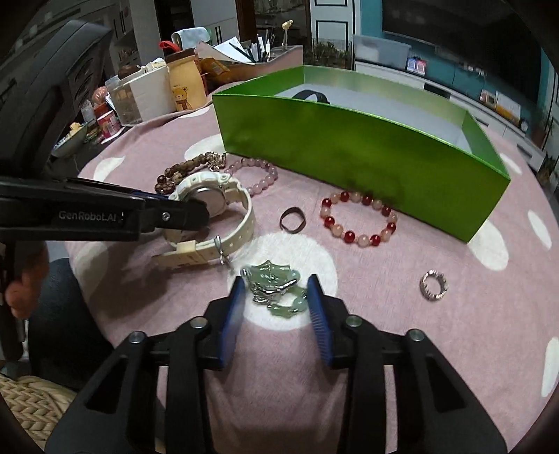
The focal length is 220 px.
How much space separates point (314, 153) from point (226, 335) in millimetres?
151

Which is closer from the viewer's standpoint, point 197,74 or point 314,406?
point 314,406

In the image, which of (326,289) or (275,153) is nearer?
(326,289)

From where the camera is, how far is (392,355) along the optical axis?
2.48 inches

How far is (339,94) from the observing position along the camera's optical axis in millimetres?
289

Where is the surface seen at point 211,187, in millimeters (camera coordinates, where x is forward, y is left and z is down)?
(140, 44, -27)

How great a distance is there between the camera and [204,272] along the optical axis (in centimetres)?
13.9

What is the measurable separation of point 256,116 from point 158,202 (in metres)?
0.121

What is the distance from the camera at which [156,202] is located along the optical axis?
10.3 cm

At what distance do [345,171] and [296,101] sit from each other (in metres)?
0.069

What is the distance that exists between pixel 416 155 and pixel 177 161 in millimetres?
252

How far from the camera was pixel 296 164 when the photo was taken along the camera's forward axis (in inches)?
7.56

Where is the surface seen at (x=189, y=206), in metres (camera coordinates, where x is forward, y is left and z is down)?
(0.129, 0.056, -0.013)

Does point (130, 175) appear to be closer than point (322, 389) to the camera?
No

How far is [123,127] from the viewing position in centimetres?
41.5

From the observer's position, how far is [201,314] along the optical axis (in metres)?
0.120

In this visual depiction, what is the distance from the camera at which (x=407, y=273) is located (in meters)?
0.125
